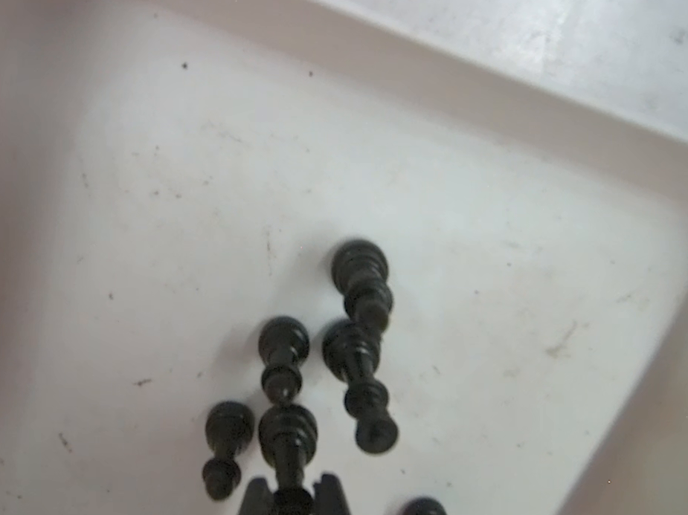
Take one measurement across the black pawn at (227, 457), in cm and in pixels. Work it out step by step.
Real size ≈ 2.2 cm
Edge pixels: (225, 498), (231, 401)
Size in the image = √((231 − 225)² + (498 − 401)²) = 97 px
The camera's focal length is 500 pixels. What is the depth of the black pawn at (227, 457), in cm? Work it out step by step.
Distance from the camera = focal length × real size ÷ size in the image = 500 × 2.2 ÷ 97 = 11.3 cm
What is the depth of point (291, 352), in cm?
11.5
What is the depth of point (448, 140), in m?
0.106
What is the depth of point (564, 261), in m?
0.114
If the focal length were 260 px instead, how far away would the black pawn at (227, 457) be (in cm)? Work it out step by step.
Distance from the camera = focal length × real size ÷ size in the image = 260 × 2.2 ÷ 97 = 5.9 cm
